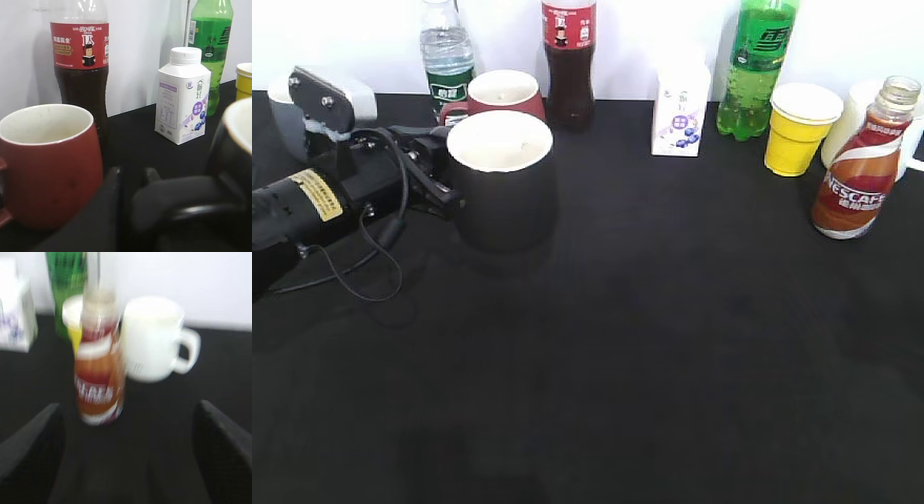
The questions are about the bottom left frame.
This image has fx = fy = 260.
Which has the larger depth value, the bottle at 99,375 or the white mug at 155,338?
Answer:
Probably the white mug.
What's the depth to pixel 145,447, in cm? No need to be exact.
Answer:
It's about 25 centimeters away.
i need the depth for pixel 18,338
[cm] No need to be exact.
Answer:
36 centimeters from the camera.
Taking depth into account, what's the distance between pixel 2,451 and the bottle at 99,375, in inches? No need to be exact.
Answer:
roughly 6 inches
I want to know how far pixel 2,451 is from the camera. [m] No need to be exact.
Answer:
Roughly 0.08 meters.
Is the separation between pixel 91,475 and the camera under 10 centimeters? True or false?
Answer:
false
